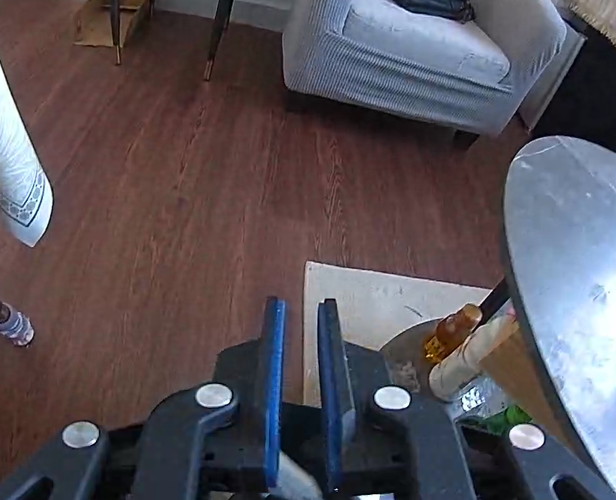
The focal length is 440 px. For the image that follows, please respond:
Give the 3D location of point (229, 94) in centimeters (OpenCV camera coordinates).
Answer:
(-22.8, -44.5, 119.9)

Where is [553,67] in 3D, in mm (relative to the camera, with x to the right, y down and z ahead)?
(968, -683, 1415)

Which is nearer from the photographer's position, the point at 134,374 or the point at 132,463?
the point at 132,463

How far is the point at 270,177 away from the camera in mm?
1027

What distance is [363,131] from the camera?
48.96 inches

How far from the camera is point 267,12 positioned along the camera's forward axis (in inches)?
58.36

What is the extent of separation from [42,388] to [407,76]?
1.052 metres

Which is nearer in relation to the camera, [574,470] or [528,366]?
[574,470]

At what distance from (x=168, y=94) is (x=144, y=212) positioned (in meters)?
0.451

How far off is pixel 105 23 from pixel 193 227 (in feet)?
3.159

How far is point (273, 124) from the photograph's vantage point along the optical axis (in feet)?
3.818

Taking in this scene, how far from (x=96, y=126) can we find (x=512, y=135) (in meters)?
1.424

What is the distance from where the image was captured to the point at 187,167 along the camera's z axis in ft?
3.216

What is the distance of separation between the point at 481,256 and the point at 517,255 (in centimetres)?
81.4

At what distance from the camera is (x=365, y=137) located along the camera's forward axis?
122.8 centimetres

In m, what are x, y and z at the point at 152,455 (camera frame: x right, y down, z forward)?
(-0.027, 0.037, 0.069)

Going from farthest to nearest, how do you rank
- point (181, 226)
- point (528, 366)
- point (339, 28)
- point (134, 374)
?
point (339, 28) → point (181, 226) → point (134, 374) → point (528, 366)

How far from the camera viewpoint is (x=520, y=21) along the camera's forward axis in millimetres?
985

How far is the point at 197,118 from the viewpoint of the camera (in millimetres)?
1096

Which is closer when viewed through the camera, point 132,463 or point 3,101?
point 132,463

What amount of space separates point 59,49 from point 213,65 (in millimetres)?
546

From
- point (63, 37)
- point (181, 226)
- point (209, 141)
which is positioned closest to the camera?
point (181, 226)

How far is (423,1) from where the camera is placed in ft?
3.424
